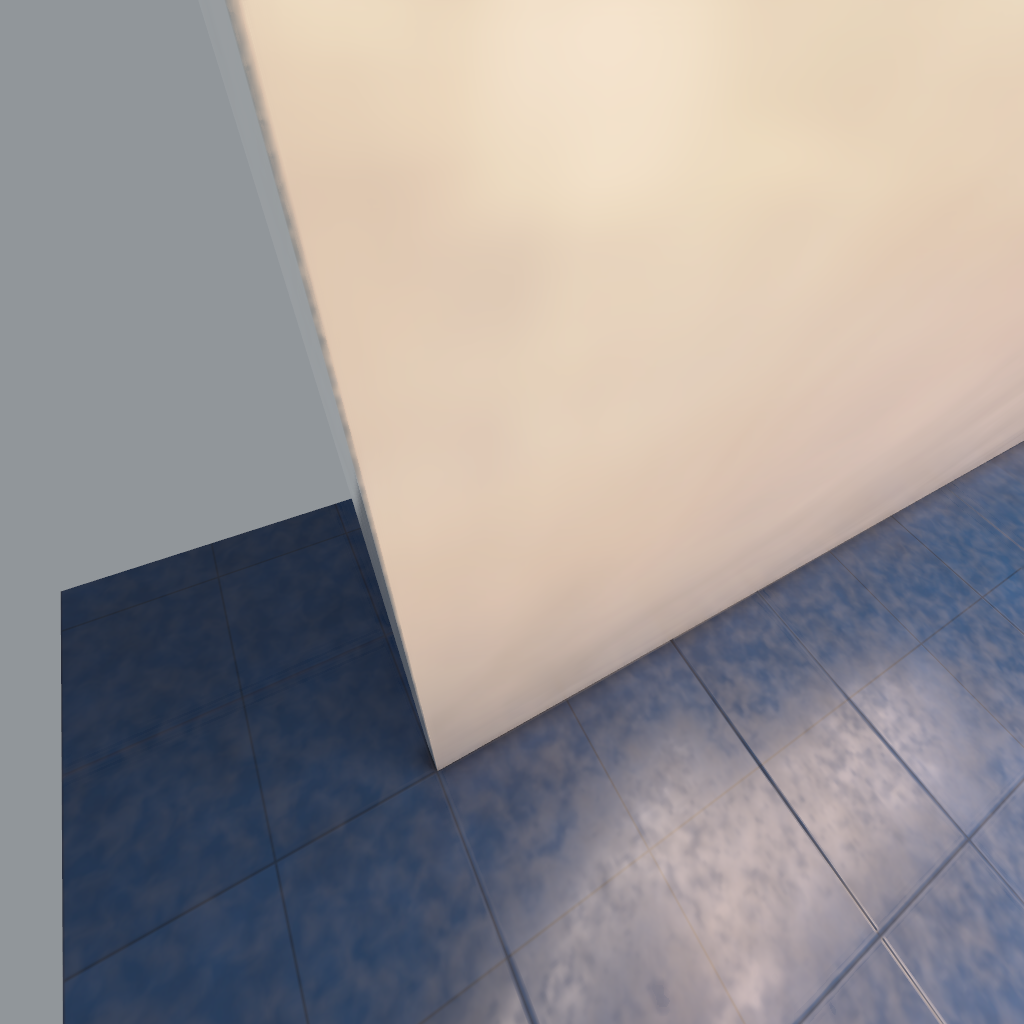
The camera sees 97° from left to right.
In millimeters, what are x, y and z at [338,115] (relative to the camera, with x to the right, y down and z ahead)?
(-27, -62, 71)

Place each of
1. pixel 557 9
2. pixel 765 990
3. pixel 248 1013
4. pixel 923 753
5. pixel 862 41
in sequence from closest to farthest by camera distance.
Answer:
1. pixel 557 9
2. pixel 862 41
3. pixel 248 1013
4. pixel 765 990
5. pixel 923 753

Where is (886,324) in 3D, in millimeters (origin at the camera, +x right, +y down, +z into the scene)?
(197, -99, 238)

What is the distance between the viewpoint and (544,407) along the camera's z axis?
0.505ft

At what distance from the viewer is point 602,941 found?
30.27 inches

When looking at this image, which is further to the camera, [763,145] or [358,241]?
[763,145]

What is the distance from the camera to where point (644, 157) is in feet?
0.332

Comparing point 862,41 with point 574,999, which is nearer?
point 862,41

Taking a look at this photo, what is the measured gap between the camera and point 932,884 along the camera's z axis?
2.842 feet

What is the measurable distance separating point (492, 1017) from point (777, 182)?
1.058 metres

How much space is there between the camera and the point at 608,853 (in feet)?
2.753

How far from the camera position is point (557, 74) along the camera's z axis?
0.266 ft

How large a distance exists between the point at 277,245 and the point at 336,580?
1.063 m

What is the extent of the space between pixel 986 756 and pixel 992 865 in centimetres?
22.4

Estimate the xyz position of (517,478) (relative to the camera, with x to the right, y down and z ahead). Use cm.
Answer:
(0.2, -1.3, 18.1)

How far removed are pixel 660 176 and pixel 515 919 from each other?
1.023m

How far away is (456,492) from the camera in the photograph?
0.168 meters

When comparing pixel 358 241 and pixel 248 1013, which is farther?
pixel 248 1013

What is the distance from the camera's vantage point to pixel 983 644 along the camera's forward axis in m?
1.177

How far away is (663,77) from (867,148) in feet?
0.285

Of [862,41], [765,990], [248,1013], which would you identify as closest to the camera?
[862,41]

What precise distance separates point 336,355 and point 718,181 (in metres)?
0.106

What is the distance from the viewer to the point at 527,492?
0.636 ft
